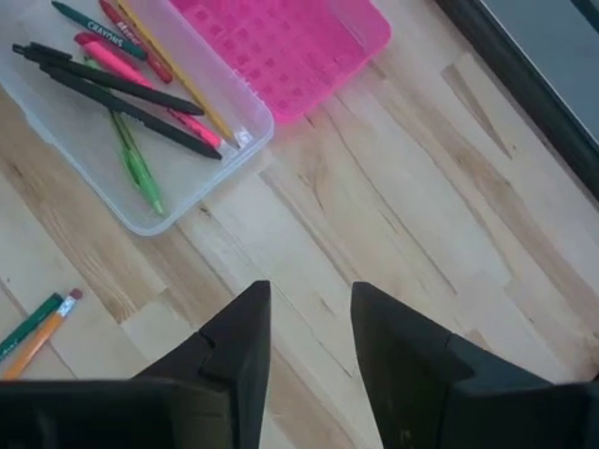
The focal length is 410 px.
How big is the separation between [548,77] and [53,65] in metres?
0.425

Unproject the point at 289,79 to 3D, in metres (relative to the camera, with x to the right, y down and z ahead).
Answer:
(-0.009, -0.124, 0.349)

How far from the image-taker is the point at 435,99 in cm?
38.3

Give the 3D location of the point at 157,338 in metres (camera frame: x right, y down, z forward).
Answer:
(-0.105, 0.084, 0.294)

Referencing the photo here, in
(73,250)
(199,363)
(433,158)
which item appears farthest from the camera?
(433,158)

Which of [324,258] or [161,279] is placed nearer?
[161,279]

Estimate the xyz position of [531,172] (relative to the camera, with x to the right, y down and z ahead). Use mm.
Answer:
(215, -48, 392)

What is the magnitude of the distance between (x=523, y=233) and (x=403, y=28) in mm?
219

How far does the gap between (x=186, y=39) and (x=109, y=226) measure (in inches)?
6.02

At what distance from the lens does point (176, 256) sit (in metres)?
0.307

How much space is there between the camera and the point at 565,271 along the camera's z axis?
1.254ft

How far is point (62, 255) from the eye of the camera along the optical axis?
0.288 metres

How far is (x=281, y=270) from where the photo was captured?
0.324 meters

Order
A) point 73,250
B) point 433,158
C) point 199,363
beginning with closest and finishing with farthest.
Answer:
point 199,363 → point 73,250 → point 433,158

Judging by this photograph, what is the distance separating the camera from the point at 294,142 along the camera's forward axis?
34.5 cm

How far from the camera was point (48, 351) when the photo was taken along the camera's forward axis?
0.905 feet

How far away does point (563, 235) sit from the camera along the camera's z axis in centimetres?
38.8

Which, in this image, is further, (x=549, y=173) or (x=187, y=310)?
(x=549, y=173)

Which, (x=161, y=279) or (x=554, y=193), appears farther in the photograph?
(x=554, y=193)

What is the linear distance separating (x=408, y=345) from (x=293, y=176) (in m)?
0.275

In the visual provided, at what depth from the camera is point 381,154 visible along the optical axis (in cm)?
36.1

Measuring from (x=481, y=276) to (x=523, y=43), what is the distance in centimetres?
22.6

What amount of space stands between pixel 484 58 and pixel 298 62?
184 mm
